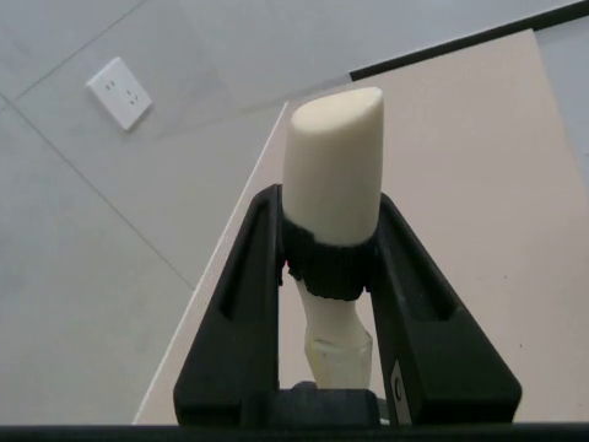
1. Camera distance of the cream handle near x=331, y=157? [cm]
7.8
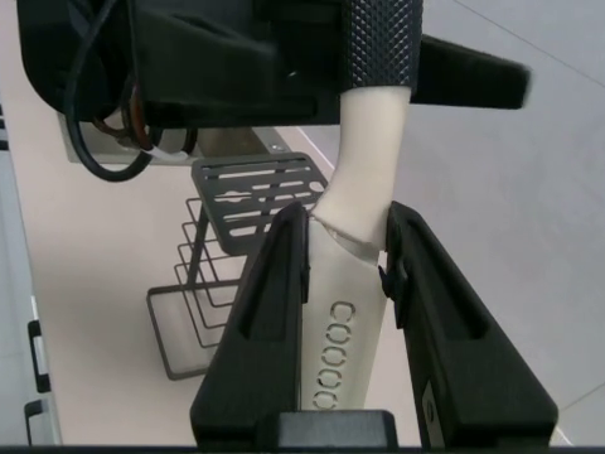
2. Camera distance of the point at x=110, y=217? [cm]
53.6
